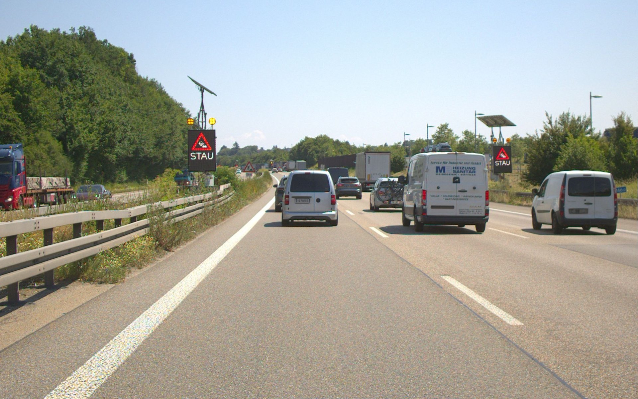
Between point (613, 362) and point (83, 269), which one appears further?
point (83, 269)

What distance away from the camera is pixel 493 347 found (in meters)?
10.3

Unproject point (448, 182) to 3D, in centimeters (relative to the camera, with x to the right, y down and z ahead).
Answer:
(357, -34, 3087)

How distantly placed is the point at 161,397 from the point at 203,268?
1077cm

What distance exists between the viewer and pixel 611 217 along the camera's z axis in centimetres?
3072

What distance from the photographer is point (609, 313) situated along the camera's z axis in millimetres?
12949

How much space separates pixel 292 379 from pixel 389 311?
437 centimetres

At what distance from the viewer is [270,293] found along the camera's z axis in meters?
15.0

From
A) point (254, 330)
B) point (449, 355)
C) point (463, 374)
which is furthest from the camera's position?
point (254, 330)

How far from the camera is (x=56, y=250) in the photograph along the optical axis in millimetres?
15445

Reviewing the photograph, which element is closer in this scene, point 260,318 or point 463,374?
point 463,374

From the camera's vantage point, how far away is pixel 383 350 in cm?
1010

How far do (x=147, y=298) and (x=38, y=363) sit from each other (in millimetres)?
5058

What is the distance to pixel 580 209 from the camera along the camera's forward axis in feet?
101

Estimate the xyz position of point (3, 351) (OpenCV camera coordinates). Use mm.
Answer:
(-2766, 1366, 10053)

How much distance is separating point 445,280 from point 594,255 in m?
6.79

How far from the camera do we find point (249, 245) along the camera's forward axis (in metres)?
24.7

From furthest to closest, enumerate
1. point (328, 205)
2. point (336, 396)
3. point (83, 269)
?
point (328, 205)
point (83, 269)
point (336, 396)

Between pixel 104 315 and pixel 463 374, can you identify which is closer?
pixel 463 374

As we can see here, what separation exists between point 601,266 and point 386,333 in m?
9.83

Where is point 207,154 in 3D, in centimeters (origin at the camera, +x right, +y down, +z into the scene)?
(-540, -202, 5626)

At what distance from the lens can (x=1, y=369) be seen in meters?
9.11

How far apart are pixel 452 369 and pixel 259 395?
6.10ft
